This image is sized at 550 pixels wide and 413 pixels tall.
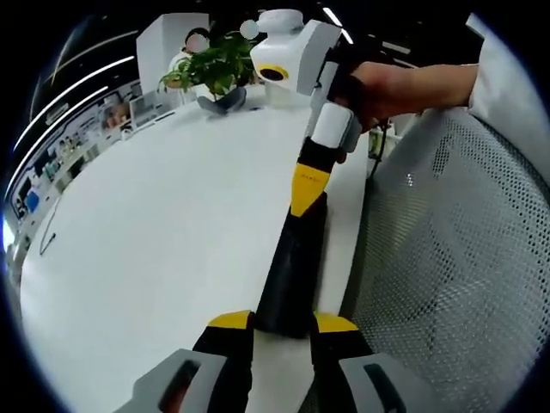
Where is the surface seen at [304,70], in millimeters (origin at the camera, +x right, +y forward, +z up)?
(16, 108, 122)

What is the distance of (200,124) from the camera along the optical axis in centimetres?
45.5

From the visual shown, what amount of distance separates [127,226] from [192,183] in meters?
0.12

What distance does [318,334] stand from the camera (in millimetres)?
79

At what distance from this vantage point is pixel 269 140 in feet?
1.08

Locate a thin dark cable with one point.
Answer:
(53, 235)

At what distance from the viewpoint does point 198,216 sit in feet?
0.64

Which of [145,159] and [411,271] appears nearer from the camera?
[411,271]

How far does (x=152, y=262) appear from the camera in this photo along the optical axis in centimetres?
15.3

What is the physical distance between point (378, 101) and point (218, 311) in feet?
0.71

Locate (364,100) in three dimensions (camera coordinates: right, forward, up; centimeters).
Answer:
(6.6, 11.5, 10.0)

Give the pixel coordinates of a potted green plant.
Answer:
(210,65)

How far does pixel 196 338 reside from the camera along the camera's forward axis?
10.8 centimetres

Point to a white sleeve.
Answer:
(507, 78)

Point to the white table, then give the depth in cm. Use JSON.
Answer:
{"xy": [155, 249], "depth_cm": 16.3}

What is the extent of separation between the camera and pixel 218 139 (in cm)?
34.9

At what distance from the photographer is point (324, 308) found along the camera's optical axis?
0.13 metres

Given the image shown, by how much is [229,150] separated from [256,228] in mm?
201

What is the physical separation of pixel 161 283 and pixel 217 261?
63 mm

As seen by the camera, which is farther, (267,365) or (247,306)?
(247,306)

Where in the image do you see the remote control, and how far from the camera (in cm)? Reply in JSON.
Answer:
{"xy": [292, 279], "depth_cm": 12.9}

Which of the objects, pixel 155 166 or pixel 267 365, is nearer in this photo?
pixel 267 365
